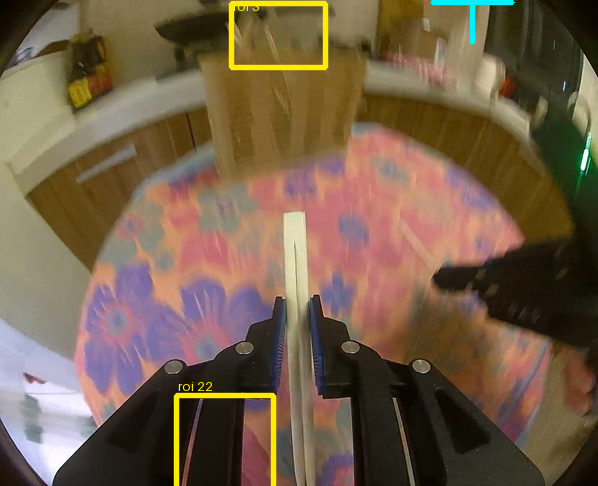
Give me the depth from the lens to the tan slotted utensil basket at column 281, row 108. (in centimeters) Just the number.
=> 21.0
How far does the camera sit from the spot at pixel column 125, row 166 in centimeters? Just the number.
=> 31.2
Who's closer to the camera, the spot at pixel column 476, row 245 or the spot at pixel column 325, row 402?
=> spot at pixel column 325, row 402
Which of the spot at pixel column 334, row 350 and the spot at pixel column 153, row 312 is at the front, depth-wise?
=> spot at pixel column 334, row 350
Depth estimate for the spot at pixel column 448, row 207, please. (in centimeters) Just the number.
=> 26.0
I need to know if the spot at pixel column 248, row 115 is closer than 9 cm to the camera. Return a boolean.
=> false
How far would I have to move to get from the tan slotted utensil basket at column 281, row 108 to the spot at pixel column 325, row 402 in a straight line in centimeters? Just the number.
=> 26.8
